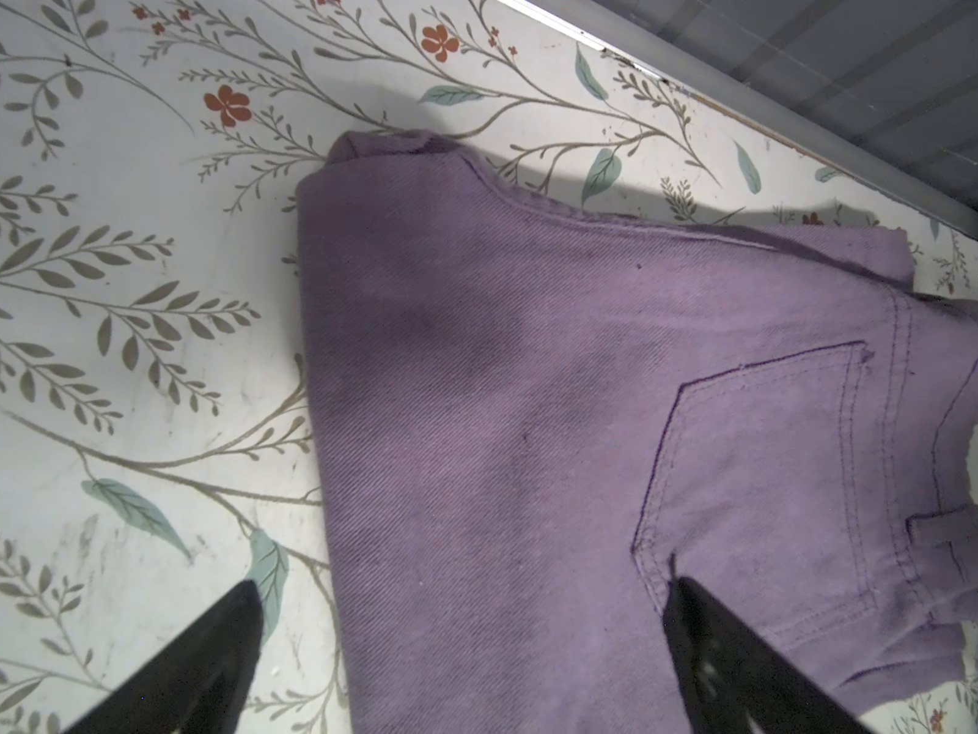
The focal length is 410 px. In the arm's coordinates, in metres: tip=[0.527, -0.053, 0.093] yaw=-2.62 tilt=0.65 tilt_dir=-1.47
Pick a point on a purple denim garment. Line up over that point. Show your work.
Purple denim garment: at (595, 393)
Going straight down, the gripper lands at: (414, 539)
Error right in the picture ≈ 0.069 m
Error up in the picture ≈ 0.049 m
Picture right, in the arm's axes = (cos(yaw), sin(yaw)) = (cos(-2.62), sin(-2.62)) = (-0.867, -0.498)
Picture up, in the arm's axes = (-sin(yaw), cos(yaw)) = (0.498, -0.867)
Move = error right × picture right + error up × picture up = 0.069 × (-0.867, -0.498) + 0.049 × (0.498, -0.867) = (-0.035, -0.077) m
Target = tip + move = (0.527, -0.053) + (-0.035, -0.077) = (0.492, -0.130) m
Length of the move = √((-0.035)² + (-0.077)²) = 0.085 m
Lined up to begin with (within 0.02 m)? 0.085 ≥ 0.02, so no
